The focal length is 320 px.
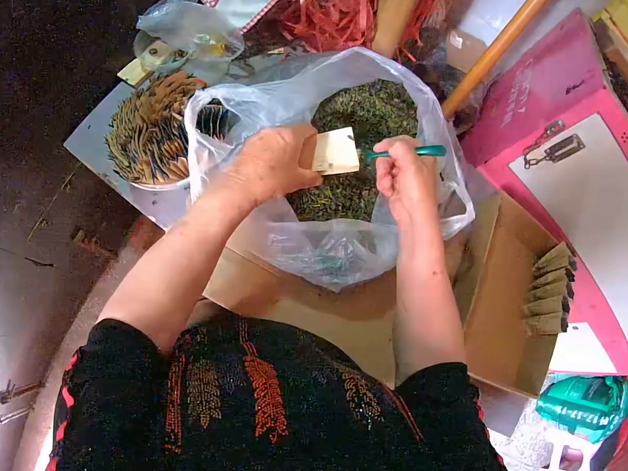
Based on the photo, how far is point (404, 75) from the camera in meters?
0.386

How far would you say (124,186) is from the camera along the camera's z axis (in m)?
0.424

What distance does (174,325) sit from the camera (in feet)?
0.874

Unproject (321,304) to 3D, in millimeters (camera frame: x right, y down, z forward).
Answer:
(11, 101, 456)

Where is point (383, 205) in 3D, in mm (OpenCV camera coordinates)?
(94, -40, 422)

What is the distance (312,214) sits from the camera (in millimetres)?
399

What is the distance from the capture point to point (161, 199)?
43.5cm

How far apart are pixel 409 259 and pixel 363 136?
0.691 feet

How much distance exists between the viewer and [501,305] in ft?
1.709

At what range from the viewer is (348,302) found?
0.456 meters

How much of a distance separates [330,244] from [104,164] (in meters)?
0.382

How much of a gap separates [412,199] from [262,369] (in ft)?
0.783

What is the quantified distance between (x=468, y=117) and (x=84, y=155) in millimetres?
912

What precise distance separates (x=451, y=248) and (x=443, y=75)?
58.3 centimetres

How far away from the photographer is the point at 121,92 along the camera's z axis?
0.450 metres

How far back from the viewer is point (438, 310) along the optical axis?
33.6 cm

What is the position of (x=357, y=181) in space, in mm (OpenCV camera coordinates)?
(61, -74, 434)

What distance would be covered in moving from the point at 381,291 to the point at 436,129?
0.247 m
